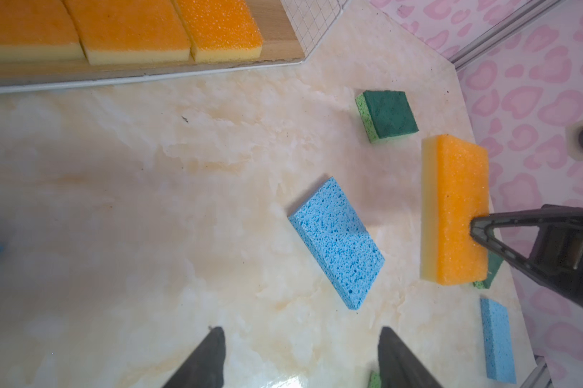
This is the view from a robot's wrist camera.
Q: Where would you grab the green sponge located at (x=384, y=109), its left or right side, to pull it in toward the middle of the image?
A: Left
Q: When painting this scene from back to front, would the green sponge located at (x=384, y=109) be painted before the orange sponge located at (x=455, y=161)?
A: Yes
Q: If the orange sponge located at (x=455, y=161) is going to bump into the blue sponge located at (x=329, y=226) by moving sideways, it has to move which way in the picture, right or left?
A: Left
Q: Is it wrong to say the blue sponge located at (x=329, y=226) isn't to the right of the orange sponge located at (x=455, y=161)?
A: No
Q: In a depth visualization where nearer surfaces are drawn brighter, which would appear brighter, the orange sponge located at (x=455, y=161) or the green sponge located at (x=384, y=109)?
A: The orange sponge
